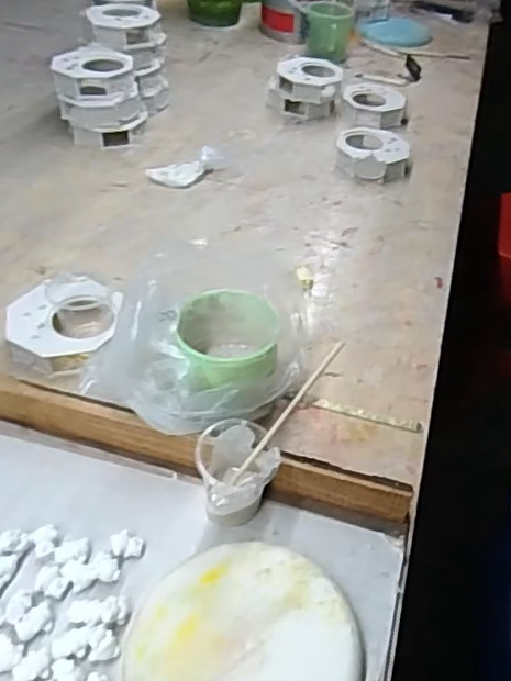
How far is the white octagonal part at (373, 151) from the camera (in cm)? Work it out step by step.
Edges: (336, 153), (410, 153)
True size ≈ 12.0 cm
Size in the image = 410 − 336 = 74 px
Focal length ≈ 650 px
Depth = focal length × true size ÷ size in the image = 650 × 12.0 ÷ 74 = 105.4 cm
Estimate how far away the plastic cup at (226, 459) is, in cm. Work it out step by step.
Edges: (235, 418), (235, 526)
True size ≈ 9.1 cm
Size in the image = 526 − 418 = 108 px
Depth = focal length × true size ÷ size in the image = 650 × 9.1 ÷ 108 = 54.8 cm
